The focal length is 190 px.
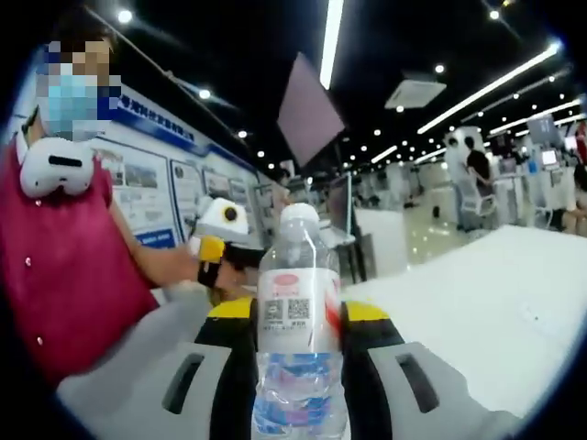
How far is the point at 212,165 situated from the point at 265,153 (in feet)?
6.65

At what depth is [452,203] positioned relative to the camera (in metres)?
3.31

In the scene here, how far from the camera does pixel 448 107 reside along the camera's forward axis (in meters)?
2.87

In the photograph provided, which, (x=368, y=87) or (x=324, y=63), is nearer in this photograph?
(x=324, y=63)

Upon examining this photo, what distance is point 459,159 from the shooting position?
226.2cm

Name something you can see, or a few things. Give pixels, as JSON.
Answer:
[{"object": "upright water bottle", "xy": [298, 312]}]

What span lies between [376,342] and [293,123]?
996 millimetres

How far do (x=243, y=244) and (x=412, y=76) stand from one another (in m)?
3.23

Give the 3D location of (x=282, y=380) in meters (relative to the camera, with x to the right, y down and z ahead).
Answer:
(-0.007, 0.080, 0.070)

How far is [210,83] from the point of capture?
6.444 ft

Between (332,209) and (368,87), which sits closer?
(332,209)

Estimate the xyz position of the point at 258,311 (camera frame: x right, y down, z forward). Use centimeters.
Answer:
(-2.1, 5.1, 9.5)

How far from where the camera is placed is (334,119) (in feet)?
1.93

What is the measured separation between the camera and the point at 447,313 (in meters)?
0.31

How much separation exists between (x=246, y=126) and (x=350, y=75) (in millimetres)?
2127

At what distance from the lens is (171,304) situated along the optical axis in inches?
11.20

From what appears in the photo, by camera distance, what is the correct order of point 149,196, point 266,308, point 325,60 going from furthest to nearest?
point 325,60, point 149,196, point 266,308

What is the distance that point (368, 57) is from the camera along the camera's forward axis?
72.21 inches
